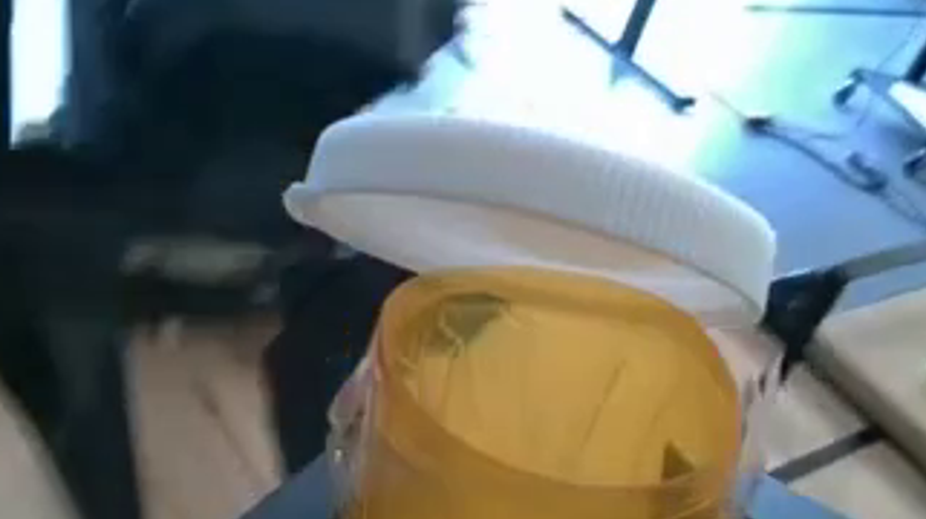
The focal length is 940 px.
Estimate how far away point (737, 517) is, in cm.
8.4
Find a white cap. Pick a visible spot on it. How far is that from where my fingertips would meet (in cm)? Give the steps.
Where the fingertips would meet: pixel (527, 481), depth ≈ 10.9 cm
White cap: pixel (434, 191), depth ≈ 9.1 cm
Forward = object depth - fingertip depth = 9.1 - 10.9 = -1.8 cm
Right of the fingertips ≈ -1.1 cm
Down from the fingertips ≈ -3.1 cm
Straight-line distance = sqrt(forward^2 + right^2 + down^2) = sqrt((-1.8)^2 + (-1.1)^2 + (-3.1)^2) = 3.7 cm
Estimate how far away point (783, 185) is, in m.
2.986
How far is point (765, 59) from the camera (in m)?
3.833
